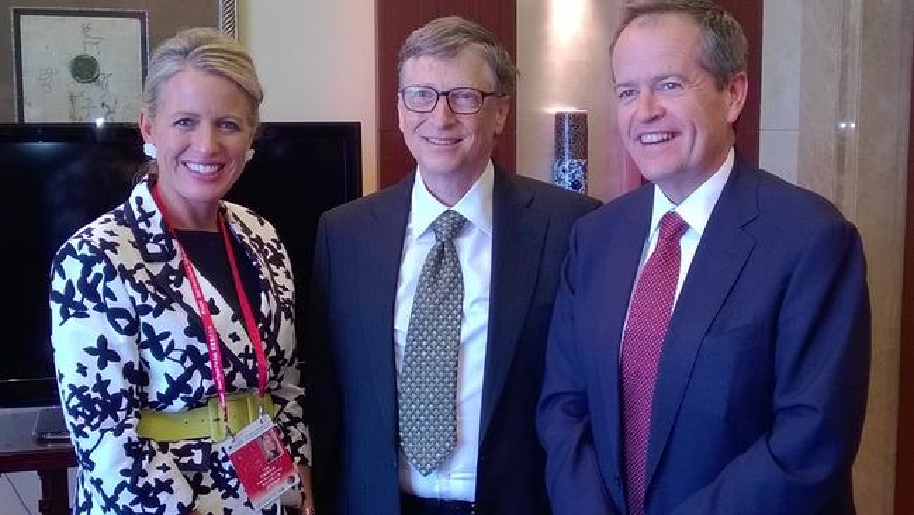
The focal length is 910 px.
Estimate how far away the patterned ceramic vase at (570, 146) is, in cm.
350.8
